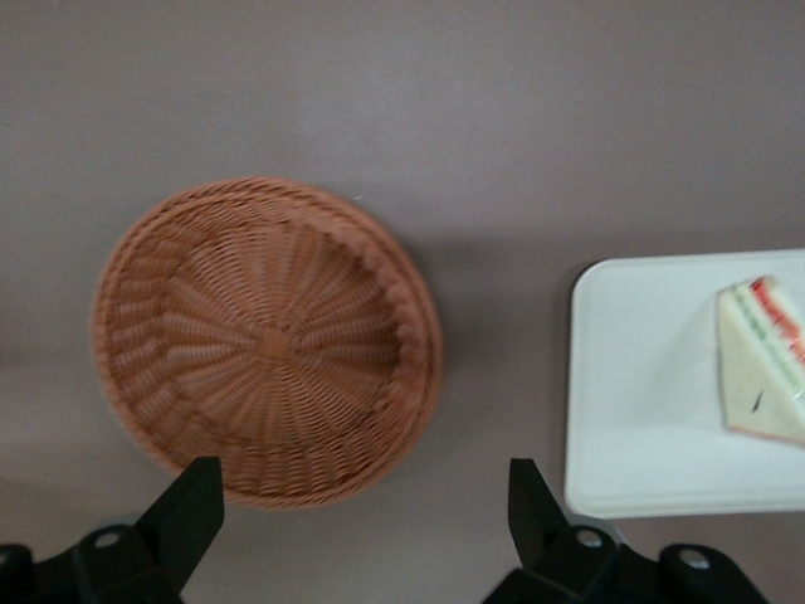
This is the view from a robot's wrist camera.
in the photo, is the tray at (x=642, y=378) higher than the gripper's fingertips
Yep.
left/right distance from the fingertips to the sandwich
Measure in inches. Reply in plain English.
For the sandwich: 12.3 inches to the right.
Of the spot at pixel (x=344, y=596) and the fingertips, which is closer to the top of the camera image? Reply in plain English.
The fingertips are closer to the top edge than the spot at pixel (x=344, y=596).
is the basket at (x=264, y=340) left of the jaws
yep
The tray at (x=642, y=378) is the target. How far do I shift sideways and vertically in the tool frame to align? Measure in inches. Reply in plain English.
It's 9.4 inches to the right and 2.5 inches down.
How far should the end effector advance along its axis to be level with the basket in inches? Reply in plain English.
Around 11.0 inches forward.
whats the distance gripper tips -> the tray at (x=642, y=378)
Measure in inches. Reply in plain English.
Looks like 15.0 inches.
